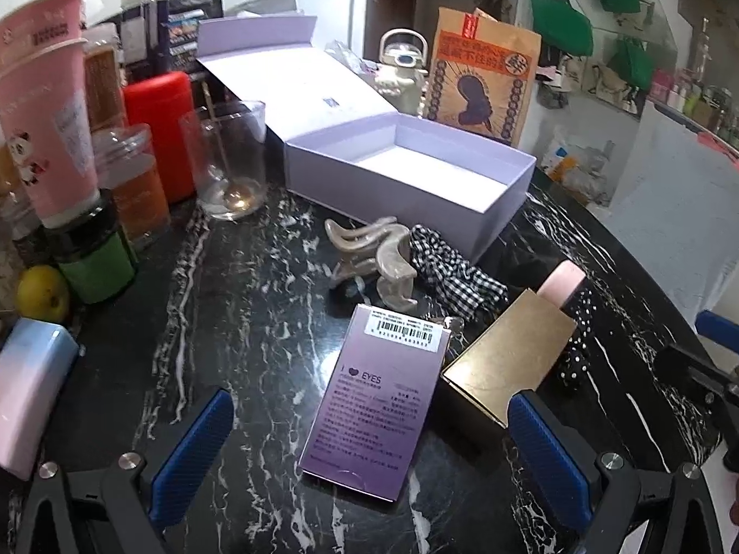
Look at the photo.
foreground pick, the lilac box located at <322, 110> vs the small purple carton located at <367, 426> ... the small purple carton
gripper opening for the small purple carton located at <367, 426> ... 5 cm
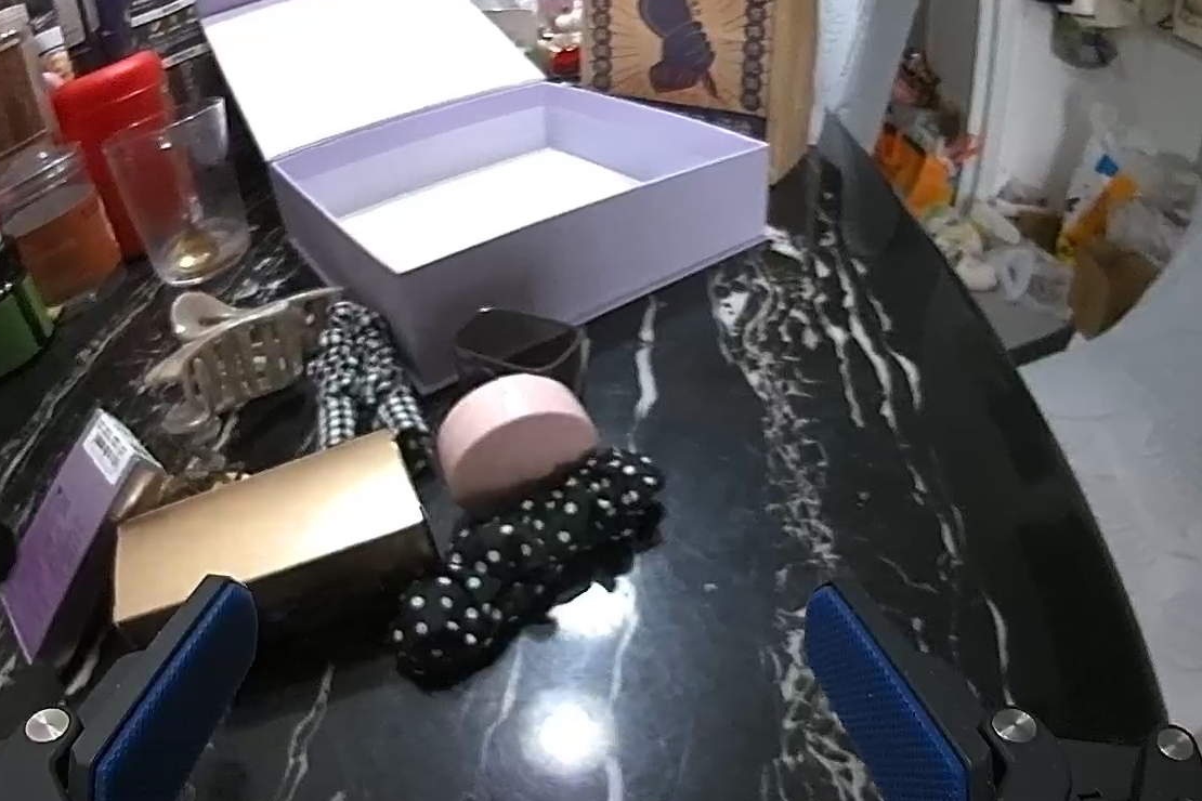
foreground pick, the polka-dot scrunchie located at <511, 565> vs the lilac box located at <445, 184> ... the polka-dot scrunchie
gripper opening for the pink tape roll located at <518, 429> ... 5 cm
